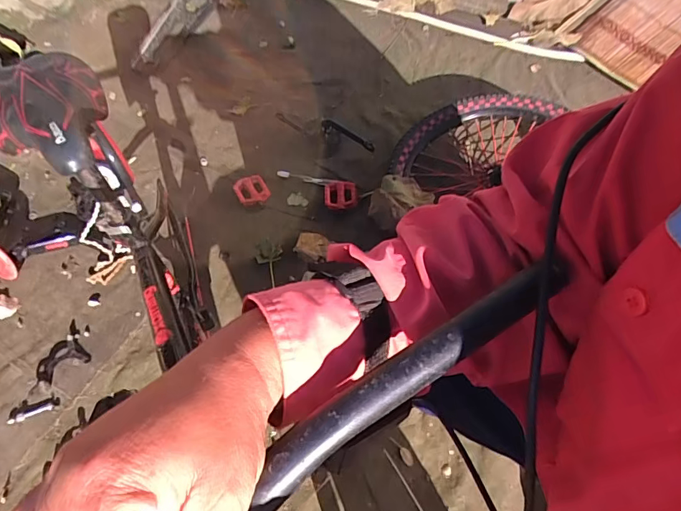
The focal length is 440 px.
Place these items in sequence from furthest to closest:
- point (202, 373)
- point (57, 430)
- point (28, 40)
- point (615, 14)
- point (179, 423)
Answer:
1. point (28, 40)
2. point (615, 14)
3. point (57, 430)
4. point (202, 373)
5. point (179, 423)

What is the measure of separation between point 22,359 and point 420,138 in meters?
0.959

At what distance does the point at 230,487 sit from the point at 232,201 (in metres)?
0.931

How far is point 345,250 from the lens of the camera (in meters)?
0.287

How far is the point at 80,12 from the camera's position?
1.513 m

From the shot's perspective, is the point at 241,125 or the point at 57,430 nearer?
the point at 57,430

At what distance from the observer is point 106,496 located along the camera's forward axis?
6.58 inches

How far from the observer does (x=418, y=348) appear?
0.228 metres

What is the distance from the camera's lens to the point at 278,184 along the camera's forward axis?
107.5 cm

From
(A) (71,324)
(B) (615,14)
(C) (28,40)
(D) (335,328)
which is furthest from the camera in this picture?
(C) (28,40)

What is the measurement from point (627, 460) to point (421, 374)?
11.0cm

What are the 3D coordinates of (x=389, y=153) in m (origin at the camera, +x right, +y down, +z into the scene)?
(0.123, -0.258, 1.126)

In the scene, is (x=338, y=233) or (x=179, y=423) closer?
(x=179, y=423)

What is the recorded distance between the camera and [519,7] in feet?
3.829

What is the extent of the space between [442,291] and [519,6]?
47.01 inches

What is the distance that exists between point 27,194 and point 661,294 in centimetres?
135.7

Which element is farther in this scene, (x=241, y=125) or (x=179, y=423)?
(x=241, y=125)

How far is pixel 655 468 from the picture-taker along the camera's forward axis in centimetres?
20.5

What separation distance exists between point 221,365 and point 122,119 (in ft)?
4.099

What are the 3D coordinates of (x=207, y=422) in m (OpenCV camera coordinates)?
(-0.057, 0.072, 0.192)

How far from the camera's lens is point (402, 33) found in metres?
1.212

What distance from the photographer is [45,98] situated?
46.0 cm

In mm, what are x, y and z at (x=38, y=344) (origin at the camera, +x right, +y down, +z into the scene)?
(-630, 187, 929)
